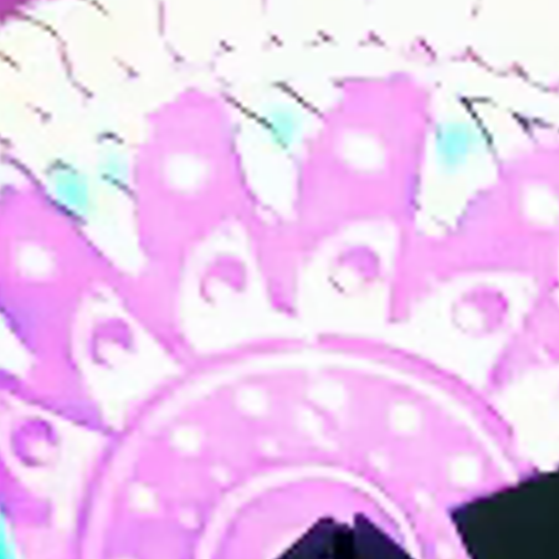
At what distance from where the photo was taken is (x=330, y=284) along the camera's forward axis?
1.110 ft

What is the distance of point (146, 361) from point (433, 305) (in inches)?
3.37

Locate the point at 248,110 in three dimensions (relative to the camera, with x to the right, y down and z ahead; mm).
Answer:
(-9, -48, 341)

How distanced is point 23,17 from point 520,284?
162mm

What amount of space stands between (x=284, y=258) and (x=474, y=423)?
0.236 feet

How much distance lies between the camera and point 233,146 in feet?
1.121

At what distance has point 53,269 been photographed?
0.350 m

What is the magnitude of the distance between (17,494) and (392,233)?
137 mm

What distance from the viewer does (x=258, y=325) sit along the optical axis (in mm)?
341

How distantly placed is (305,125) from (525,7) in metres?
0.068

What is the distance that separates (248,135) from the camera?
13.41 inches

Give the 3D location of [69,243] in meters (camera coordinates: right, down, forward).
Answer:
(-0.062, -0.010, 0.349)

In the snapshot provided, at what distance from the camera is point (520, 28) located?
1.078 feet

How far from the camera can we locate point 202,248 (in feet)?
1.127

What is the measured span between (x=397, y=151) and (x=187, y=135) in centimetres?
6.1

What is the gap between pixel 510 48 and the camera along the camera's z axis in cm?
32.9

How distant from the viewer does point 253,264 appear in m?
0.342

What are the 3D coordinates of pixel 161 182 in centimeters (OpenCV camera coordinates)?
(-3.4, -2.8, 34.5)
